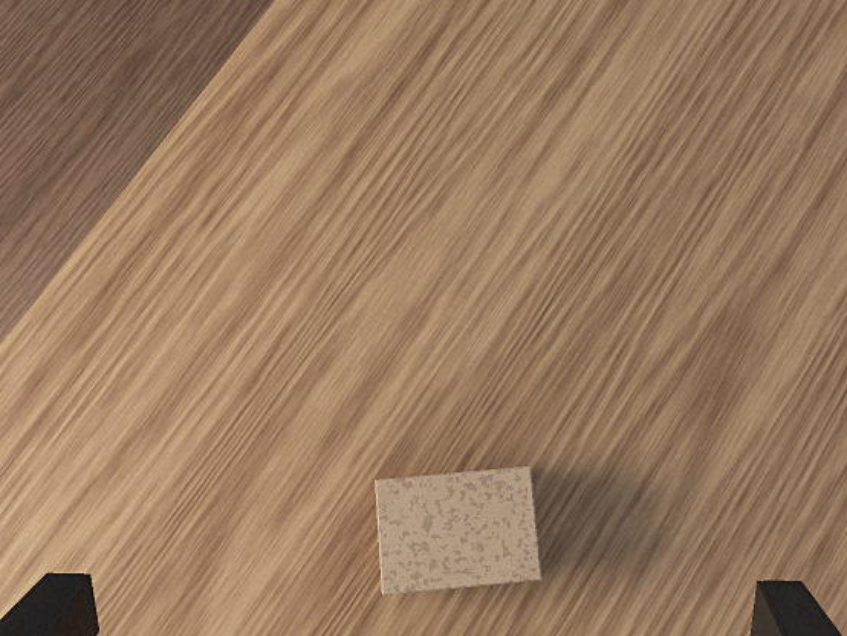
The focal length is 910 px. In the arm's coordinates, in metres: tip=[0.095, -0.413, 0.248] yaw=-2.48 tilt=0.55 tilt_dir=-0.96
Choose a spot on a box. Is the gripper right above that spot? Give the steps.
Box: at (457, 531)
Where the gripper would land: (447, 543)
Gap right in the image ≈ 0.004 m
Gap up in the image ≈ 0.006 m
Image right, in the arm's axes = (cos(yaw), sin(yaw)) = (cos(-2.48), sin(-2.48)) = (-0.789, -0.614)
Image up, in the arm's axes = (-sin(yaw), cos(yaw)) = (0.614, -0.789)
Move = gap right × image right + gap up × image up = 0.004 × (-0.789, -0.614) + 0.006 × (0.614, -0.789) = (0.001, -0.007) m
Goal = tip + move = (0.095, -0.413) + (0.001, -0.007) = (0.096, -0.420) m
Length of the move = √(0.001² + (-0.007)²) = 0.007 m
Lined up (within 0.02 m)? 0.007 < 0.02, so yes
